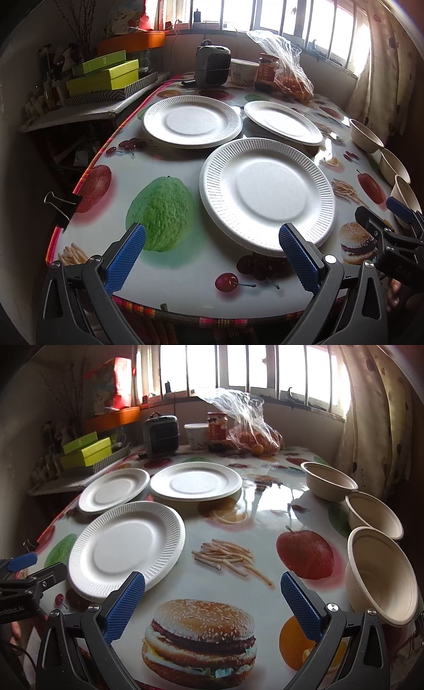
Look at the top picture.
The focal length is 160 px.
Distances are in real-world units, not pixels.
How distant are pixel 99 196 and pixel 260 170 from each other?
20.8 cm

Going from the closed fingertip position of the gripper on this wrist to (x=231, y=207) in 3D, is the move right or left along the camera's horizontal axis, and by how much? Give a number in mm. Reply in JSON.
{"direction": "right", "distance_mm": 21}

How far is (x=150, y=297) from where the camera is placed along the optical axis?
0.102 m

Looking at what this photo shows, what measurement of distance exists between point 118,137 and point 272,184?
258 mm

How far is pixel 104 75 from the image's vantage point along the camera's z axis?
1.073 ft

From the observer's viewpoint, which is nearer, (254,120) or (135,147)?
(135,147)

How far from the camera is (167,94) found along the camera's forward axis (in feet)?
1.256

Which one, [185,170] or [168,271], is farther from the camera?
[185,170]

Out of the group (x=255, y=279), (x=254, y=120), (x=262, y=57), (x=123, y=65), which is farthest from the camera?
(x=262, y=57)

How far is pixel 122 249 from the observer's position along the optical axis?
2.95 inches

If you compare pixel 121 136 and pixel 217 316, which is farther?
pixel 121 136

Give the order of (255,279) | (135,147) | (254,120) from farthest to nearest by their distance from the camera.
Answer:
1. (254,120)
2. (135,147)
3. (255,279)

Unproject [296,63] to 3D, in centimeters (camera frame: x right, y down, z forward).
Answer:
(34.1, -45.5, 46.2)

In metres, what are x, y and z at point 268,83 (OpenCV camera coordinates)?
(0.189, -0.312, 0.447)

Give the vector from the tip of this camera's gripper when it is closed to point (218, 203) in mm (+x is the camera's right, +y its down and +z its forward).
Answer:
(8, -9, 30)

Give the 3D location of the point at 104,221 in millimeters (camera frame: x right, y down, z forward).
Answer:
(-115, 47, 145)

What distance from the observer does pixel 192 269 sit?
12.4 centimetres

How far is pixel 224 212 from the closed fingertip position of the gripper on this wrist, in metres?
0.026

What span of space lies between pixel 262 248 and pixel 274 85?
55.7 centimetres

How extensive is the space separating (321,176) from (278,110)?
0.723ft

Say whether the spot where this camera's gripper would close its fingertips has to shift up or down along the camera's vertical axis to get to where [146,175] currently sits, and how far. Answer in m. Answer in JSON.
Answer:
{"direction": "up", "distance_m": 0.037}

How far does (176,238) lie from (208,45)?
1.702ft

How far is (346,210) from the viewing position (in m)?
0.167

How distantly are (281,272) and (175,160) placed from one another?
181 mm

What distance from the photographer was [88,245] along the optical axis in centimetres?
12.3

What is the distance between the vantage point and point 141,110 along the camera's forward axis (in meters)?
0.316

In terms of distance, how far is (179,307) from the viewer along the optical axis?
0.100m
